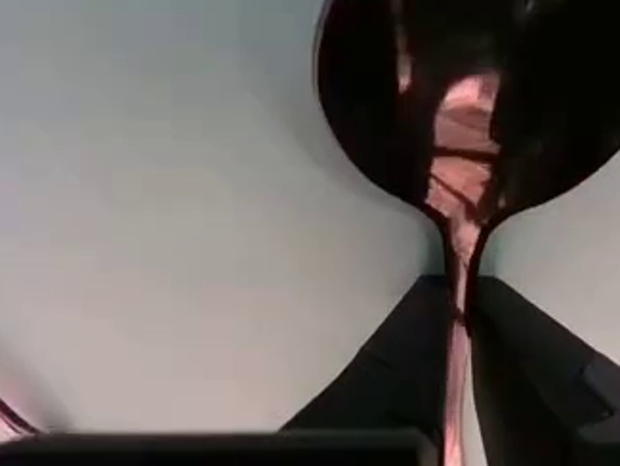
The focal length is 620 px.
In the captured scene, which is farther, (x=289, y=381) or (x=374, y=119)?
(x=289, y=381)

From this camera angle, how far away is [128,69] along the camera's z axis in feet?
0.27

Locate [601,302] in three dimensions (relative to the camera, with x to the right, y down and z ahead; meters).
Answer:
(0.047, 0.011, 0.095)

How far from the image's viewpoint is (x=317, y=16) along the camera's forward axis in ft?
0.24

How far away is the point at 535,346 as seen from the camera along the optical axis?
75 millimetres

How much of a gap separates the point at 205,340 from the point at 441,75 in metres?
0.07

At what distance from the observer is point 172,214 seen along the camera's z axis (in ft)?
0.32

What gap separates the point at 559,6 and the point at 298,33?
0.03 metres

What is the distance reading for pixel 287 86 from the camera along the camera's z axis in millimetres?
80

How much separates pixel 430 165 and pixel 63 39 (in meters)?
0.05

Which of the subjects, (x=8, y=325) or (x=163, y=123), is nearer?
(x=163, y=123)

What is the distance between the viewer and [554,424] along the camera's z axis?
0.06 meters

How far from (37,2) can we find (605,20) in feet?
0.22

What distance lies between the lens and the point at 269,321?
111 millimetres

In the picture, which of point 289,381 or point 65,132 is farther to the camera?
point 289,381

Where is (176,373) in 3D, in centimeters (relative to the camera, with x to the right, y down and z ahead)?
(-2.5, 2.7, 12.6)

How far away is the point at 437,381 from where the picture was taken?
69 millimetres

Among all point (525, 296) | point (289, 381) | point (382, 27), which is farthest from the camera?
point (289, 381)

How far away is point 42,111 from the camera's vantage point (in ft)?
0.30

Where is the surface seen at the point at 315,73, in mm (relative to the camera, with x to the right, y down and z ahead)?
(1, -20, 79)

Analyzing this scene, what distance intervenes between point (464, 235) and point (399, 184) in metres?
0.01

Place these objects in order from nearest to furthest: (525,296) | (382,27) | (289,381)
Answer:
(382,27)
(525,296)
(289,381)

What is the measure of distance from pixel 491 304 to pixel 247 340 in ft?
0.15
